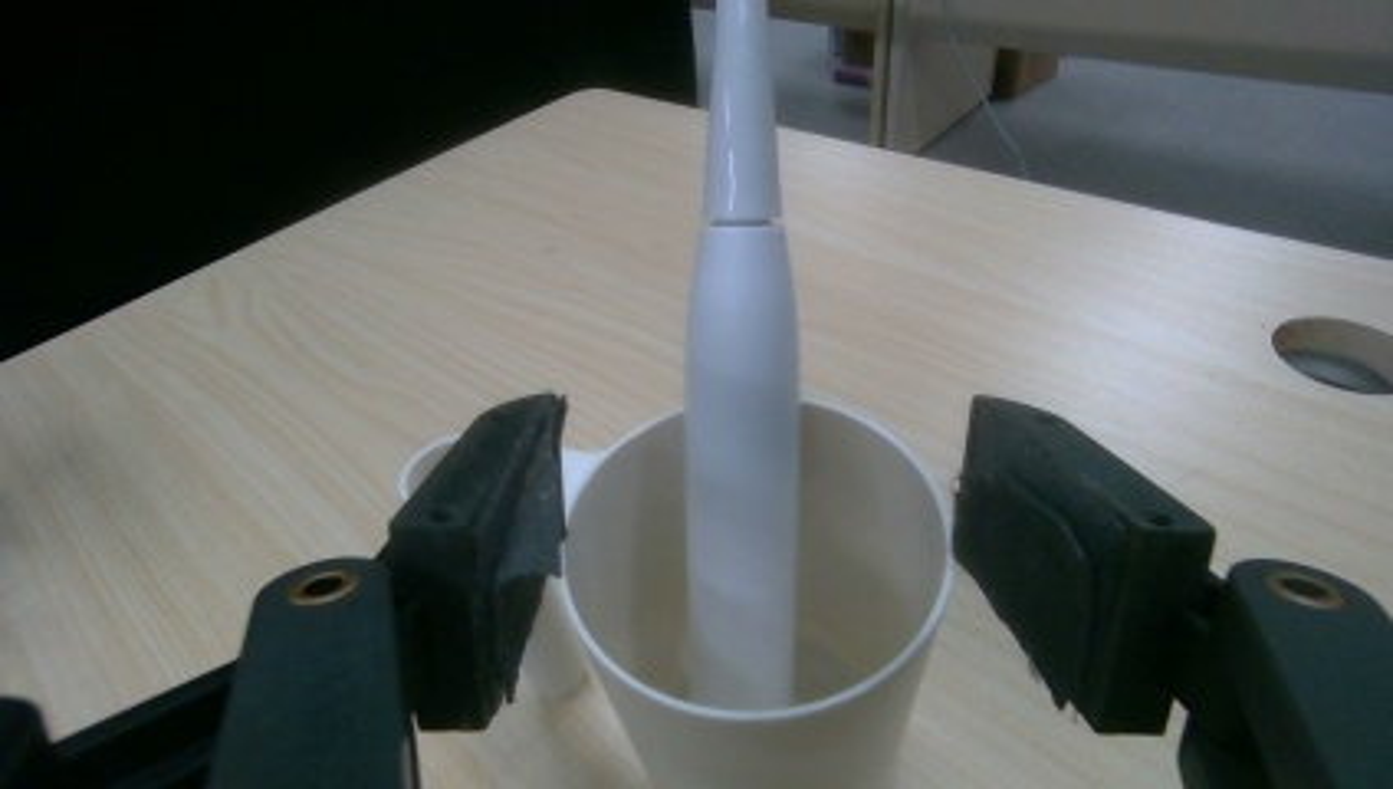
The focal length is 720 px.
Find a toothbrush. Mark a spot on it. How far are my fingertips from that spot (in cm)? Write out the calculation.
Where the fingertips would meet: at (751, 435), depth ≈ 11.2 cm
Toothbrush: at (740, 310), depth ≈ 13.5 cm
Forward = object depth - fingertip depth = 13.5 - 11.2 = 2.3 cm
Right of the fingertips ≈ 0.0 cm
Down from the fingertips ≈ -2.2 cm
Straight-line distance = √(forward² + right² + down²) = √(2.3² + 0.0² + (-2.2)²) = 3.2 cm
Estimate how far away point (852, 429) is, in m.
0.159
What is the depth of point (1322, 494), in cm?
24.3
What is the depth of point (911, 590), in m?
0.157
